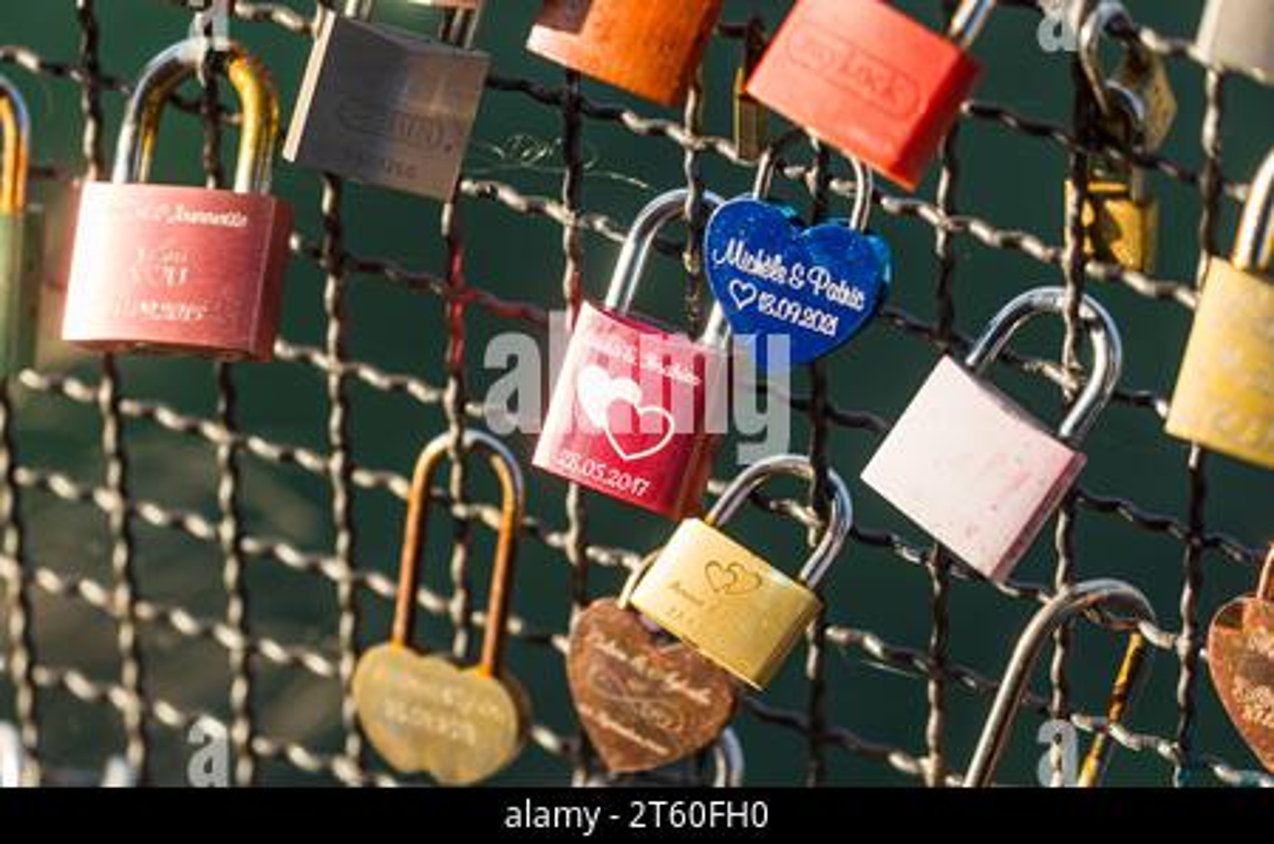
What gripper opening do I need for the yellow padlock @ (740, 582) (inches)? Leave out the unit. 1.4
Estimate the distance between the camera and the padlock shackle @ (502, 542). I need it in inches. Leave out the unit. 34.2
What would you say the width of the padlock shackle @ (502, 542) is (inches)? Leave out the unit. 1.0
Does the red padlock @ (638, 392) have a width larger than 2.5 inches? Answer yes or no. No.
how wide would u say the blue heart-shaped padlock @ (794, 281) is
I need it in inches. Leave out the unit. 1.5
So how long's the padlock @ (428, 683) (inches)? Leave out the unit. 3.1
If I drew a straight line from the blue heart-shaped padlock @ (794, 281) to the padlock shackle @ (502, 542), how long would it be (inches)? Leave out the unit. 3.7
